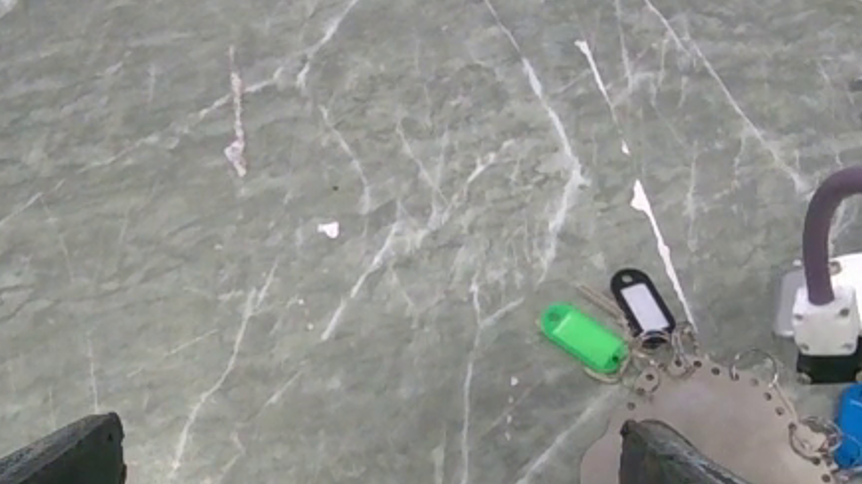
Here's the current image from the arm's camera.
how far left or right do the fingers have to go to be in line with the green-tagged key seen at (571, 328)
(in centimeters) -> For the green-tagged key seen at (571, 328): 9.1cm right.
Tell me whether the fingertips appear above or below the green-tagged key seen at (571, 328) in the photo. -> In the photo, the fingertips are below the green-tagged key seen at (571, 328).
